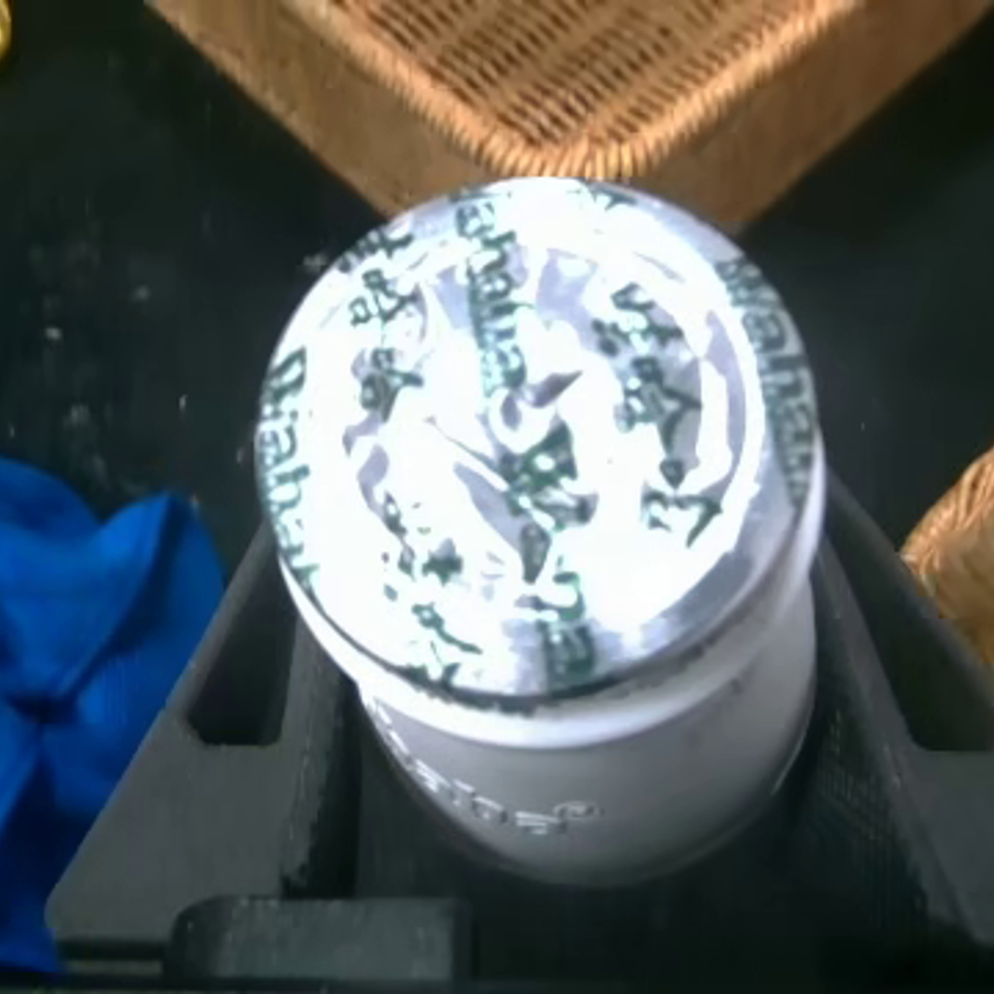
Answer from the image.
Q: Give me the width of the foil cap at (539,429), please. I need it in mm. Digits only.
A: 41
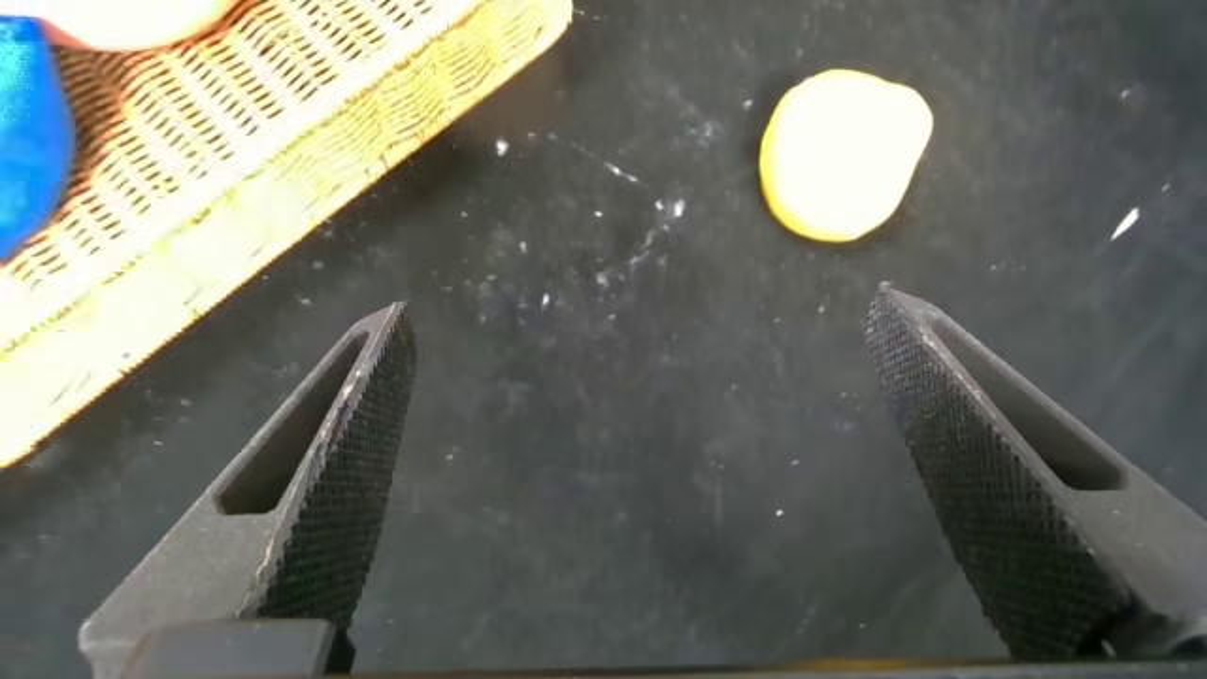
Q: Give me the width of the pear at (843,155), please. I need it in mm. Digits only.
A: 66
